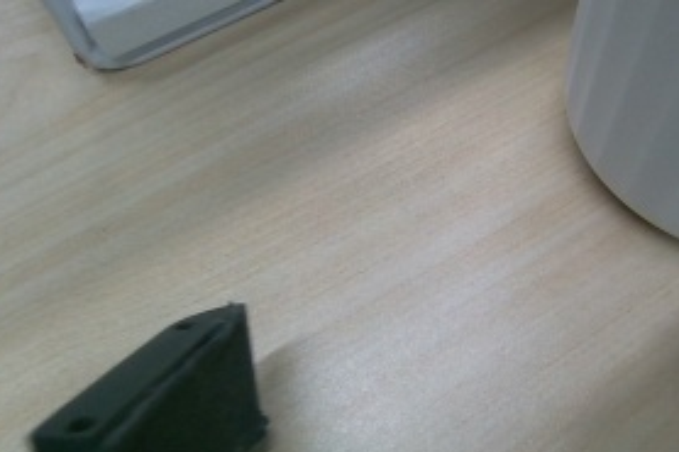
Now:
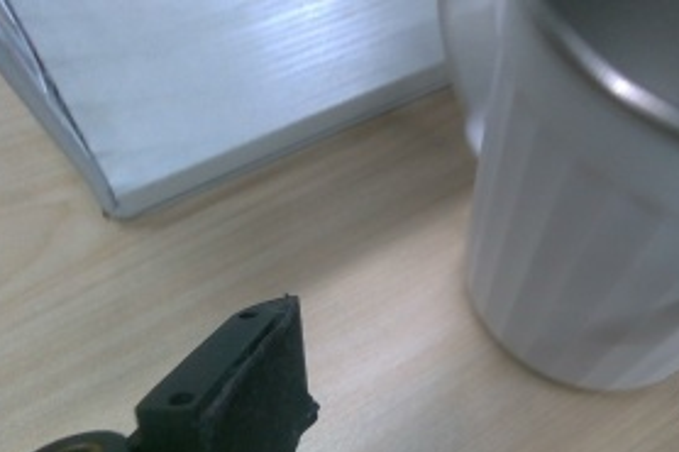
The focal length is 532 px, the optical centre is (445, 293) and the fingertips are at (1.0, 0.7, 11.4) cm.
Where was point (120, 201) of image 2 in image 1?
[96, 36]
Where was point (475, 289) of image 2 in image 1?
[582, 142]
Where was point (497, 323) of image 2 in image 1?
[618, 184]
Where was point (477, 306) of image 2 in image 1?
[589, 160]
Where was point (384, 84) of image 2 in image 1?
out of view
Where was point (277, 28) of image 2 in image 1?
out of view
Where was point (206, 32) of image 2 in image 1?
out of view
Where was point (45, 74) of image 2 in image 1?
out of view
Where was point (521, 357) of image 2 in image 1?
[657, 224]
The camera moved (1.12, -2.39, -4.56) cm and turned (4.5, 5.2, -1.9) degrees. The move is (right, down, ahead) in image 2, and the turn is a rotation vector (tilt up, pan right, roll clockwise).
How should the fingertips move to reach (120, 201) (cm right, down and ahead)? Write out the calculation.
Match in image 1: (96, 36)
Lens distortion: small
Without the rotation = (96, 36) rotated by (-4.5, -5.2, 1.9) degrees = (46, 59)
Disparity in y = 59 - 201 = -142 px
Pixels from centre = 59 - 293 = -234 px
Depth = (focal length * move down - pixels from centre * move ahead) / disparity = (532 * (-2.39) - (-234) * (-4.56)) / (-142) = (-1271.48 - 1067.04) / (-142) = -2338.52 / (-142) = 16.5 cm
Right of the camera = (x - centre x) * depth / focal length = (120 - 445) * 16.5 / 532 = -10.1 cm
Down from the camera = (y - centre y) * depth / focal length = (201 - 293) * 16.5 / 532 = -2.9 cm
Offset = (right, down, depth) - fingertips = (-10.1, -2.9, 16.5) - (1.0, 0.7, 11.4) = (-11.1, -3.6, 5.1) cm
Between the fingers? no
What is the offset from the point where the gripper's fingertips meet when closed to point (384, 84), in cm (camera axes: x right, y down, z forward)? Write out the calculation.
Match in image 1: out of view, so can't triangulate
Depth by eye ~ 19.4 cm
Right of the camera = (x - centre x) * depth / focal length = (384 - 445) * 19.4 / 532 = -2.2 cm
Down from the camera = (y - centre y) * depth / focal length = (84 - 293) * 19.4 / 532 = -7.6 cm
Offset = (right, down, depth) - fingertips = (-2.2, -7.6, 19.4) - (1.0, 0.7, 11.4) = (-3.2, -8.3, 8.0) cm
Between the fingers? no
